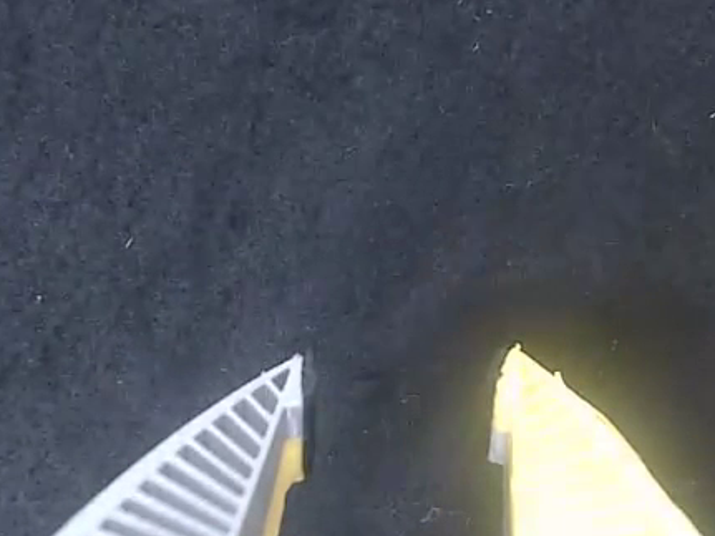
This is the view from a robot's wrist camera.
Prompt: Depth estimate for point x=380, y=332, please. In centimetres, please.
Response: 19.8cm.

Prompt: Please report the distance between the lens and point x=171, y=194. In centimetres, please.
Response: 19.7cm.

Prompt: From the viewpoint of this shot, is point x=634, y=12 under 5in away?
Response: No.

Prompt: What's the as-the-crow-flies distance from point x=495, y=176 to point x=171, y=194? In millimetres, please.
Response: 84mm.

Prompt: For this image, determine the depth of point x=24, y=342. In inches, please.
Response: 7.8in.

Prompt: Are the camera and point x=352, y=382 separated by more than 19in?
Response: No.

